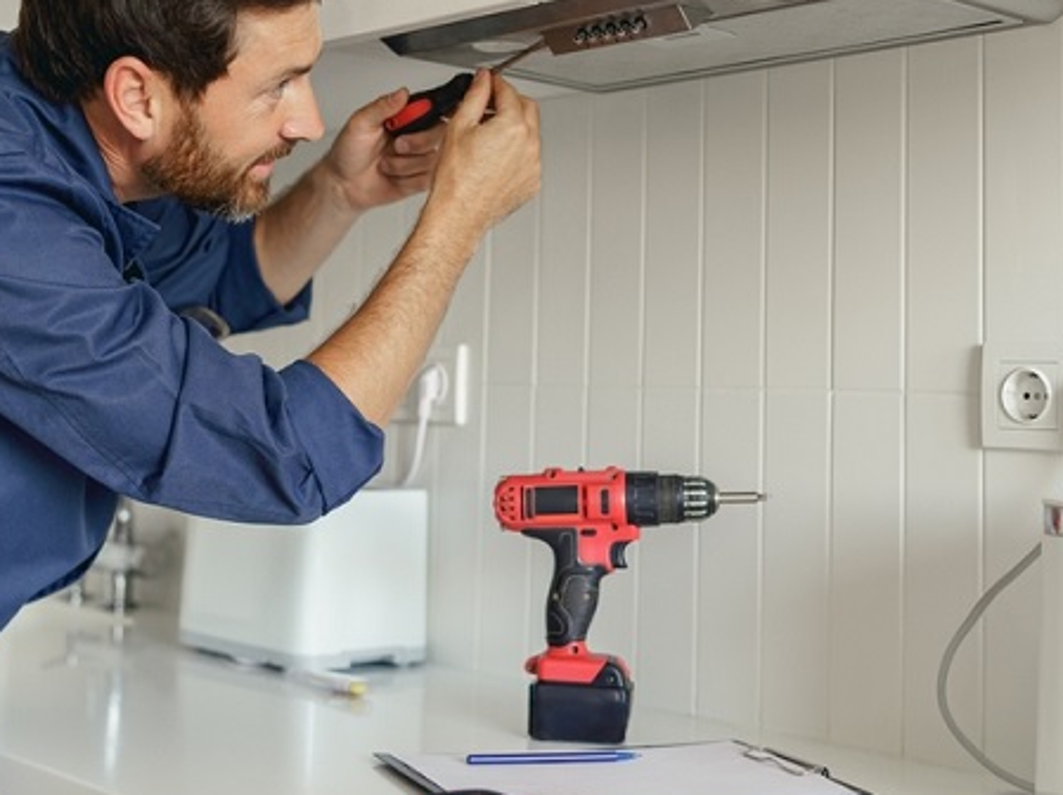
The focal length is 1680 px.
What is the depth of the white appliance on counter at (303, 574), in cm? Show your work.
Endpoints: (181, 578), (428, 578)
True size ≈ 28.0 cm
Size in pixels = 428 - 181 = 247 px
Depth = focal length × true size / size in pixels = 1680 × 28.0 / 247 = 190.4 cm
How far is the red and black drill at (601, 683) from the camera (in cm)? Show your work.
Endpoints: (618, 468), (618, 744)
True size ≈ 24.8 cm
Size in pixels = 744 - 468 = 276 px
Depth = focal length × true size / size in pixels = 1680 × 24.8 / 276 = 151.0 cm
